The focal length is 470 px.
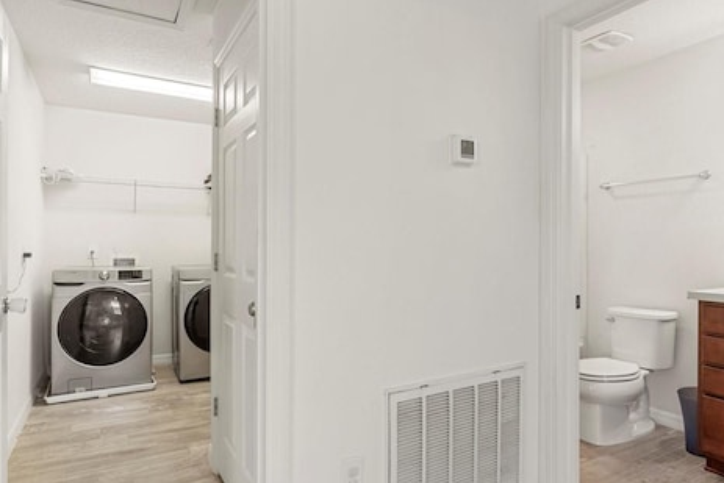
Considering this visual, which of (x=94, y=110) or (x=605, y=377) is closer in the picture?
(x=605, y=377)

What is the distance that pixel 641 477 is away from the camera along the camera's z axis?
240cm

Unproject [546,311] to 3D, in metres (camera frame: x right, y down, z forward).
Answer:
(0.76, 0.29, 1.97)

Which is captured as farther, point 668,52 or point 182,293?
point 182,293

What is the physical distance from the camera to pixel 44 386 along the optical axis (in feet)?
12.1

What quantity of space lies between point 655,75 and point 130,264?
450 cm

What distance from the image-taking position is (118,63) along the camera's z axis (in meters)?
3.23

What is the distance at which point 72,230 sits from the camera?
4.23 m

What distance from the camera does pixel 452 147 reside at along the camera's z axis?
1743mm

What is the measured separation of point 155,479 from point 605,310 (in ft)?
10.2

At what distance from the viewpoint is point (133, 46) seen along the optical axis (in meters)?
2.94

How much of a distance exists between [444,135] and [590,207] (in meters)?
2.36

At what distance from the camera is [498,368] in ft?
6.11

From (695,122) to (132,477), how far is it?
386cm

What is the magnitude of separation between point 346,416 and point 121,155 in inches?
155

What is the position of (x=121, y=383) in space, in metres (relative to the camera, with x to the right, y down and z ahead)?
(-1.92, 1.13, 3.68)

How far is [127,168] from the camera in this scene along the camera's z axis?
4454mm

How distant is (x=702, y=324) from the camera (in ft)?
8.19

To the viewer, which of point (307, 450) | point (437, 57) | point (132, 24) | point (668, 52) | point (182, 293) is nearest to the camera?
point (307, 450)

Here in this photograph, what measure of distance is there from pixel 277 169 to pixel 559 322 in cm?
131

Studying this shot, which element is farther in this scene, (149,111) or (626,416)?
(149,111)

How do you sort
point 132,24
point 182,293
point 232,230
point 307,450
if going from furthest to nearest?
1. point 182,293
2. point 132,24
3. point 232,230
4. point 307,450

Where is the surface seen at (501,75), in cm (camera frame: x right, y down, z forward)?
(55, -66, 190)
